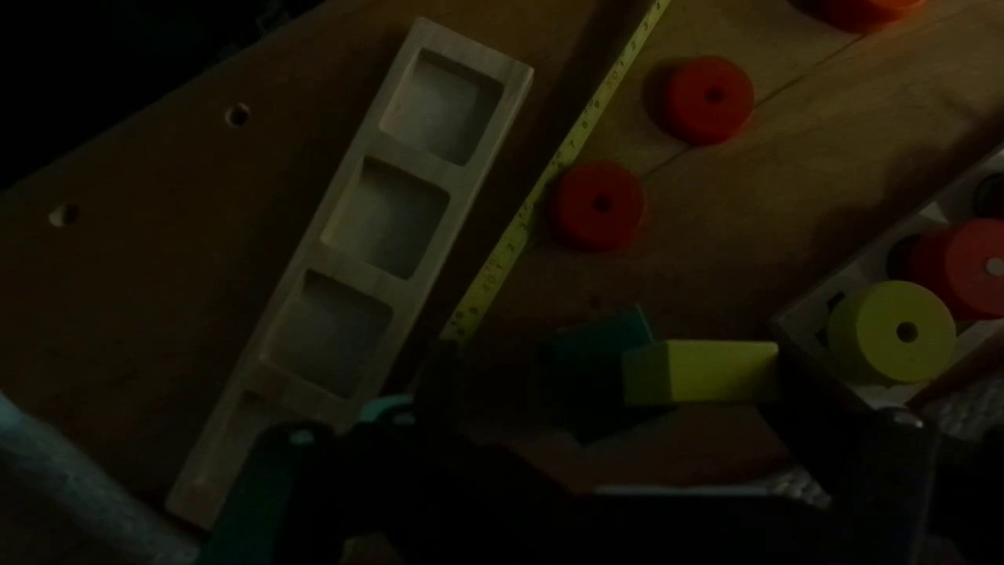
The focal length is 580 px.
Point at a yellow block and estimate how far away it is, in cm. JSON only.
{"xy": [681, 369], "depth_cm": 14.4}
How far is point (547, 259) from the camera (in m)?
0.239
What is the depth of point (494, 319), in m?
0.236
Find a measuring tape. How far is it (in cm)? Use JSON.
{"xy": [479, 297], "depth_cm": 23.3}
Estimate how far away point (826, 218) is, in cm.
24.3
